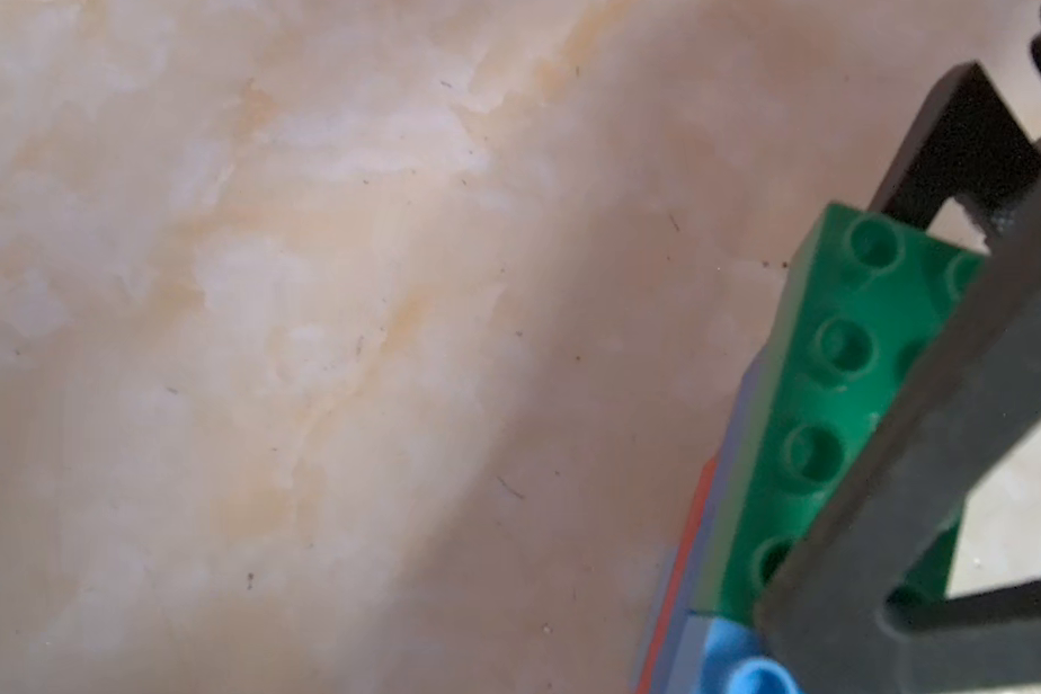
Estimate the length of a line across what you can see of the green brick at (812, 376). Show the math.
Physical size ≈ 5.3 cm
Edge pixels: (711, 536), (908, 227)
Size in pixels = √((908 − 711)² + (536 − 227)²) = 366 px
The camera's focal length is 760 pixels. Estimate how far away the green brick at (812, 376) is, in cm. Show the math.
Depth = focal length × physical size ÷ size in pixels = 760 × 5.3 ÷ 366 = 11.0 cm
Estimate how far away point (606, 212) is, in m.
0.209
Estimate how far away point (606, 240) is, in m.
0.206
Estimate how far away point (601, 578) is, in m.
0.182
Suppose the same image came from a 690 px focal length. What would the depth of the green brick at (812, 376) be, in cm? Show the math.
Depth = focal length × physical size ÷ size in pixels = 690 × 5.3 ÷ 366 = 10.0 cm
